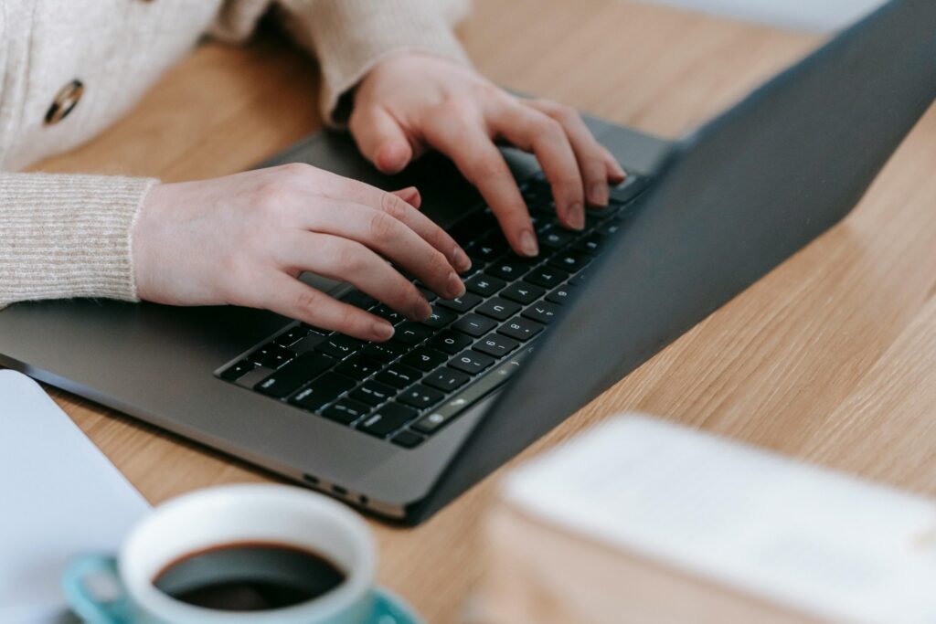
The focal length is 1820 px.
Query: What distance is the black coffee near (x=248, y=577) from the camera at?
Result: Around 25.6 inches
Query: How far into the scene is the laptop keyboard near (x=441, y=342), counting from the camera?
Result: Around 32.4 inches
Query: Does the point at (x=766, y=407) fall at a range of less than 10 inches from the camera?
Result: No
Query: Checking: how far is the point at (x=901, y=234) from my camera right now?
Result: Around 37.7 inches
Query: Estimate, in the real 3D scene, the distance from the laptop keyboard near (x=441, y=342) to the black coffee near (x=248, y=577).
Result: Around 8.0 inches
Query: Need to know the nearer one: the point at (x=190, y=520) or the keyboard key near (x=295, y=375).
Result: The point at (x=190, y=520)
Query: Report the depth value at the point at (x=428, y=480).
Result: Around 29.0 inches
